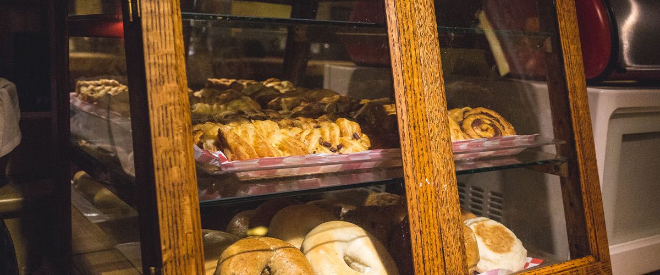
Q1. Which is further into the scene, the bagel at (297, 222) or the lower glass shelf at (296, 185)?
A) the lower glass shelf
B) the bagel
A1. B

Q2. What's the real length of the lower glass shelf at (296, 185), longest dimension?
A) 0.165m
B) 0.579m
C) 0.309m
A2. B

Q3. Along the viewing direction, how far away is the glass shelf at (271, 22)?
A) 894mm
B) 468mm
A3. A

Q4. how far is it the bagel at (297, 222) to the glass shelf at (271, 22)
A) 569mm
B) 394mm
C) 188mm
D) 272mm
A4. D

